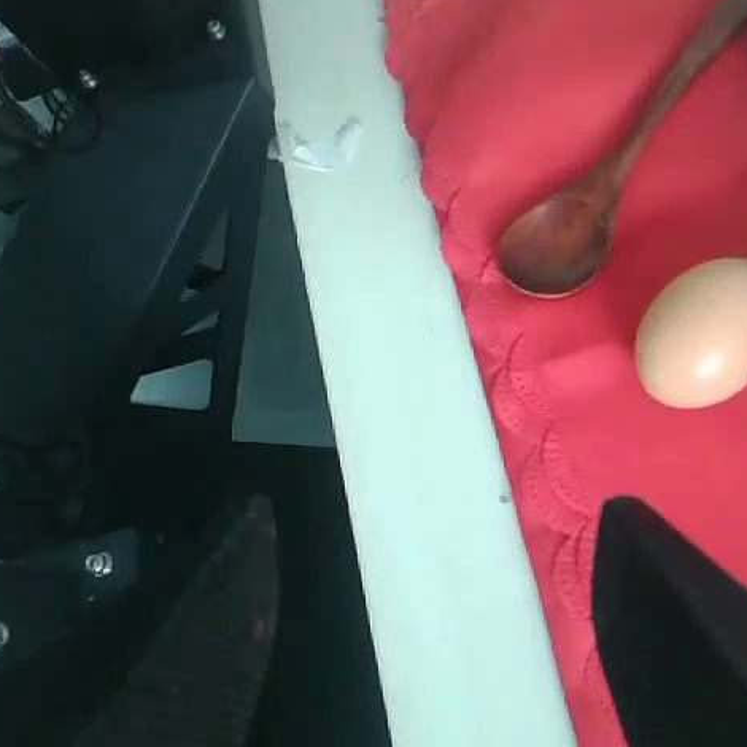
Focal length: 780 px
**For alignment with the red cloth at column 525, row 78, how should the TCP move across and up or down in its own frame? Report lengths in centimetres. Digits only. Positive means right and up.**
(4.3, 5.8)

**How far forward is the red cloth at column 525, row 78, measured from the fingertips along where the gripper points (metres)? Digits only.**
0.269

